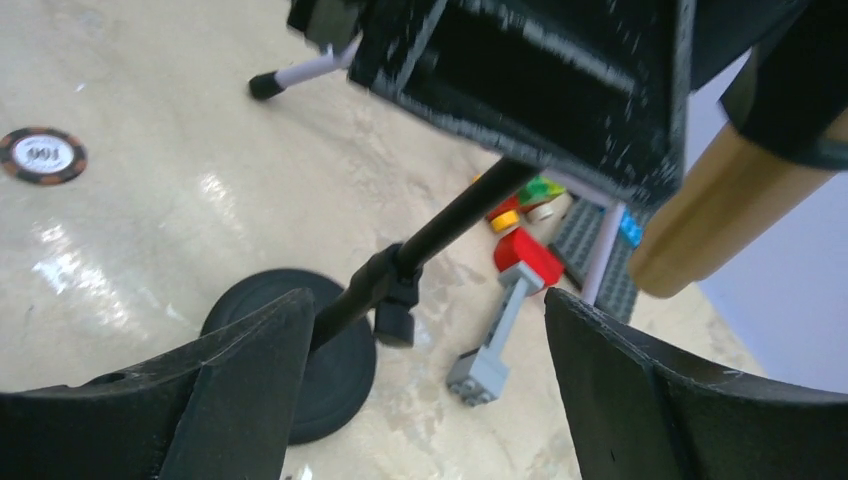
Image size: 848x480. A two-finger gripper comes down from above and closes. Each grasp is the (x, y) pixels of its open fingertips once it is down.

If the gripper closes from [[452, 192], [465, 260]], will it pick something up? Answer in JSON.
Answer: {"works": true}

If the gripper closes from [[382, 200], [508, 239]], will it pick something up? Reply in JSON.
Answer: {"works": true}

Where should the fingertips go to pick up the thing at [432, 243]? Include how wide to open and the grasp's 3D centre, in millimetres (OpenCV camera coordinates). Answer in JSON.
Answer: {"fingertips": [[392, 230], [505, 243]], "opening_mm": 52, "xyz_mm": [8, -3, 159]}

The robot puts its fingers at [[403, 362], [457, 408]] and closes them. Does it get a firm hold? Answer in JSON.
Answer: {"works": false, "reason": "slips"}

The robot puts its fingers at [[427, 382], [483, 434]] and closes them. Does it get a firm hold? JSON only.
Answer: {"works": false, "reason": "slips"}

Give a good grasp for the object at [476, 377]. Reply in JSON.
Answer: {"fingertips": [[456, 424], [490, 347]]}

